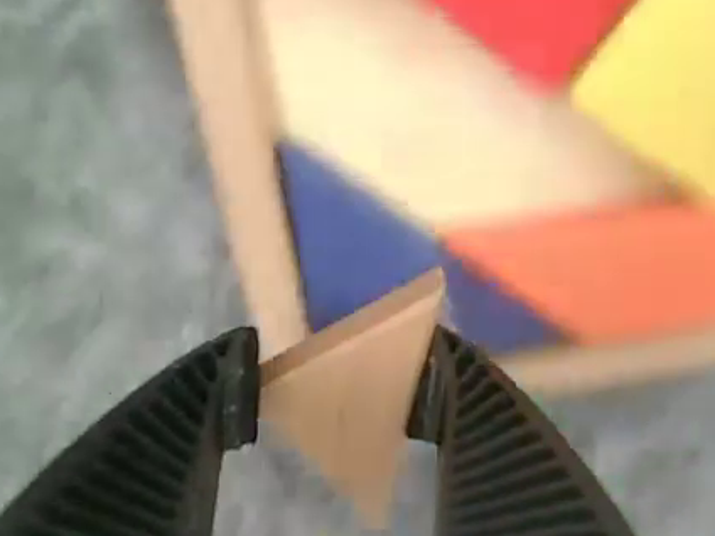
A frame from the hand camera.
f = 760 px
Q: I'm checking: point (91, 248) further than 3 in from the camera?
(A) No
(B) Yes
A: B
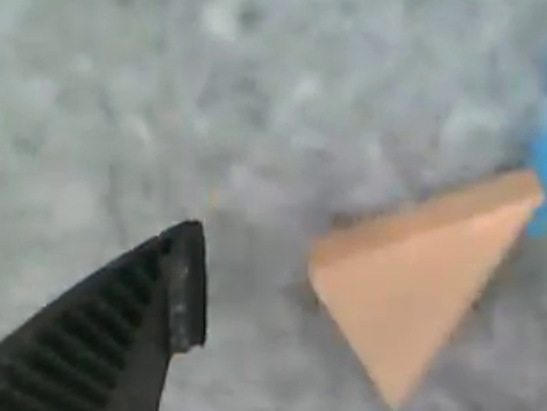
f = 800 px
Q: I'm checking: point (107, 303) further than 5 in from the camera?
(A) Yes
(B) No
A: B
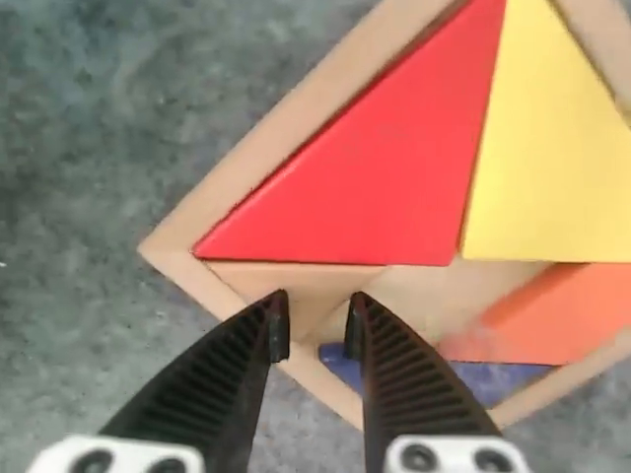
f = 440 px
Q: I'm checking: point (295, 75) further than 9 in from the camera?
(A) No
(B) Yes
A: A
